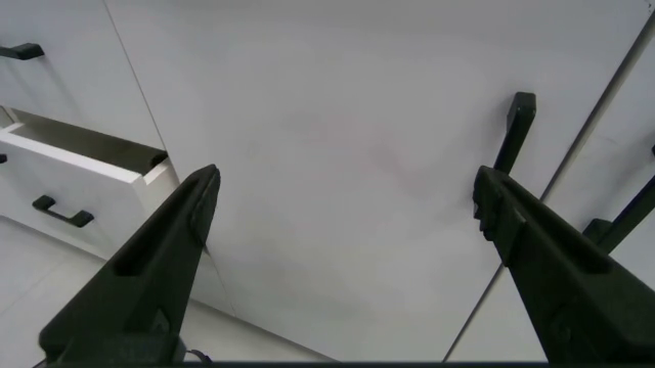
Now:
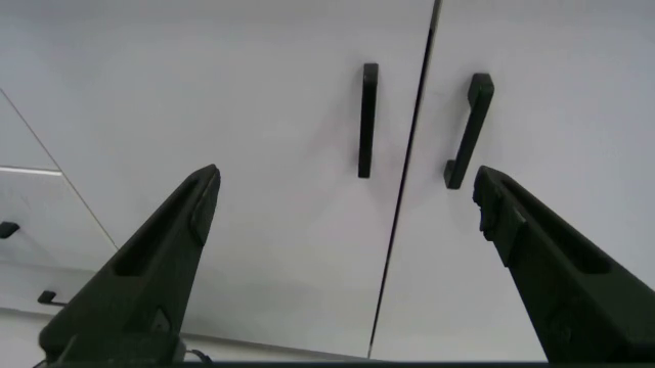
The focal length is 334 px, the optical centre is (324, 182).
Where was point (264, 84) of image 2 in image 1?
[390, 98]
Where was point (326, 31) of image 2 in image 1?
[483, 49]
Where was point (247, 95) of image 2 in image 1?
[367, 107]
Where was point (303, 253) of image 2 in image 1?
[382, 278]
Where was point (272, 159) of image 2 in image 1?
[376, 179]
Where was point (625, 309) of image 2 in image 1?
on the gripper
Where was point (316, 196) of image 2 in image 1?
[415, 225]
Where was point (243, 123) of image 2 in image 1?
[355, 135]
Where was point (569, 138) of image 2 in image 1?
out of view
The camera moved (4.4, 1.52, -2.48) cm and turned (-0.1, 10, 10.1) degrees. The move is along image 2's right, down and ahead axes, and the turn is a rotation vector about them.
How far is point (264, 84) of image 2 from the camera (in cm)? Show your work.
Same point in image 1: (390, 98)
Lens distortion: small
With the camera's turn undone = (390, 98) rotated by (0.1, -10, -10.1) degrees = (316, 94)
Parallax in x = 316 - 264 = 52 px
Pixels from centre = 316 - 324 = -8 px
Depth = (focal length × move right - pixels from centre × move ahead) / parallax = (334 × 4.4 - (-8) × (-2.48)) / 52 = (1469.6 - 19.84) / 52 = 1449.76 / 52 = 27.9 cm
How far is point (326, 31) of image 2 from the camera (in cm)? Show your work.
Same point in image 1: (483, 49)
Lens distortion: small
With the camera's turn undone = (483, 49) rotated by (0.1, -10, -10.1) degrees = (393, 37)
Parallax in x = 393 - 326 = 67 px
Pixels from centre = 393 - 324 = 69 px
Depth = (focal length × move right - pixels from centre × move ahead) / parallax = (334 × 4.4 - 69 × (-2.48)) / 67 = (1469.6 - (-171.12)) / 67 = 1640.72 / 67 = 24.5 cm
